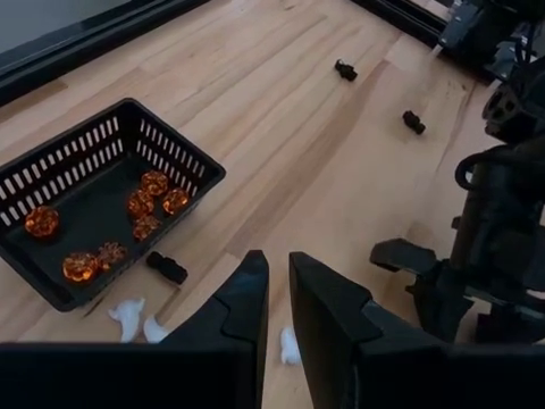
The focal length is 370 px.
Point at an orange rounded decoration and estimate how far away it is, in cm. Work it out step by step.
Position in the image: (41, 219)
Edge pixels: (26, 216), (57, 227)
Size in pixels = √((57 − 26)² + (227 − 216)²) = 33 px
Physical size ≈ 2.4 cm
Depth = focal length × physical size / size in pixels = 370 × 2.4 / 33 = 26.9 cm
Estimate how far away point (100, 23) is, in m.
0.420
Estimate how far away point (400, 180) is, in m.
0.425
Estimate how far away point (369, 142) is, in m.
0.448
